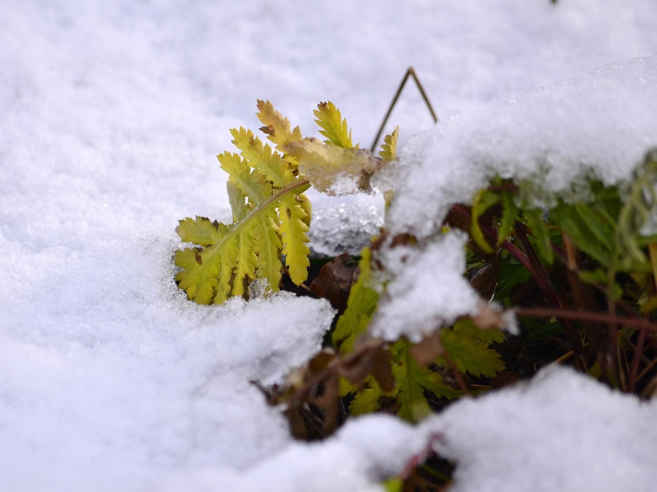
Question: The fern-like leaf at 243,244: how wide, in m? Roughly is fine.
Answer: Somewhere near 0.05 m.

